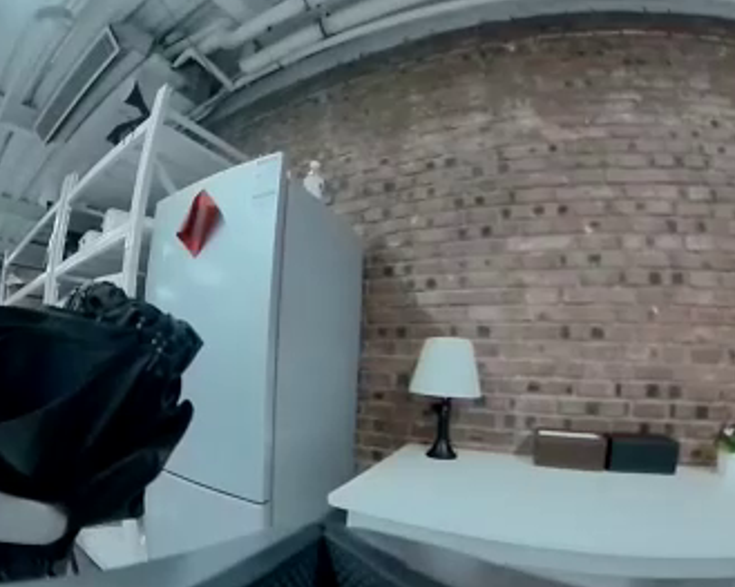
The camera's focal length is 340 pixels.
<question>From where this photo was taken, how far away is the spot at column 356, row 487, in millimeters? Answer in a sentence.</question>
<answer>The depth of the spot at column 356, row 487 is 665 mm.</answer>
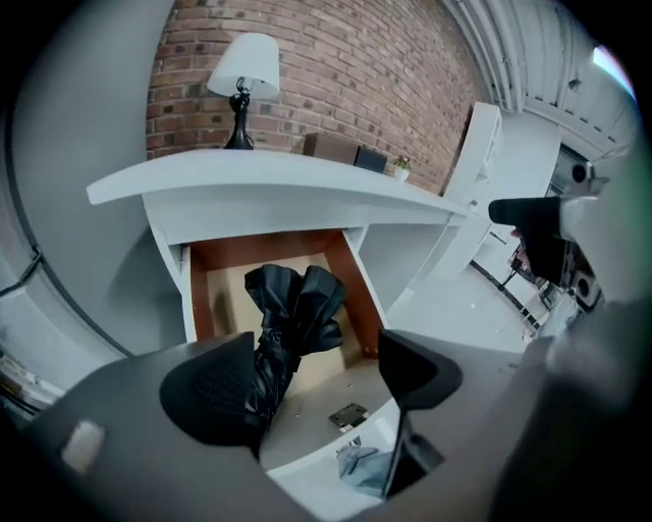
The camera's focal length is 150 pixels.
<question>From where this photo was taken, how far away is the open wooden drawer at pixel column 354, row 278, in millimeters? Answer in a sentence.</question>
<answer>The depth of the open wooden drawer at pixel column 354, row 278 is 307 mm.</answer>
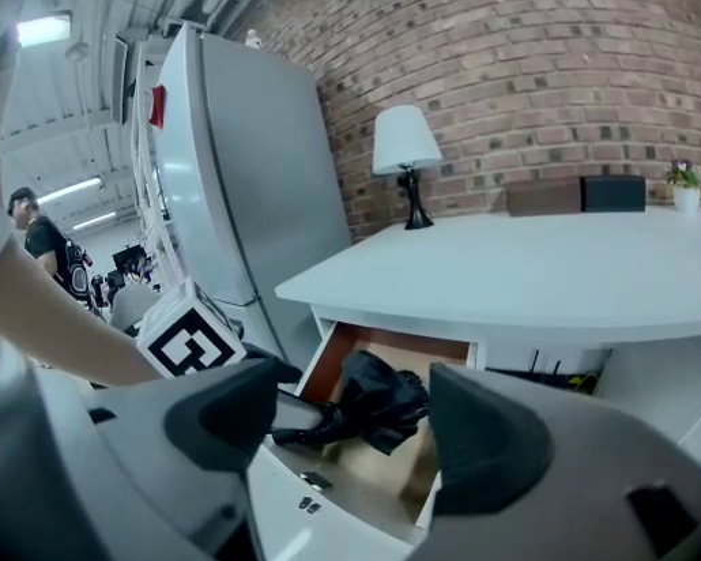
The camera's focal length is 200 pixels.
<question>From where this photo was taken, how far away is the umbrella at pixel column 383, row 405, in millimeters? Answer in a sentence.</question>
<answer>The depth of the umbrella at pixel column 383, row 405 is 282 mm.</answer>
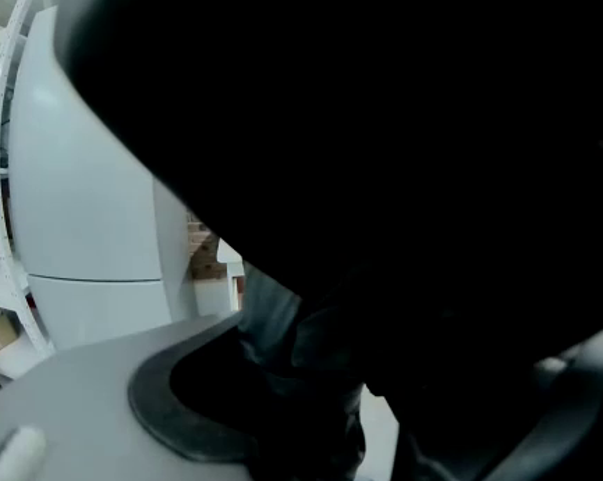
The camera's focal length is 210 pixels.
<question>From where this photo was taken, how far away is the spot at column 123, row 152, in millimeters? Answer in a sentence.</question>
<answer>The depth of the spot at column 123, row 152 is 417 mm.</answer>
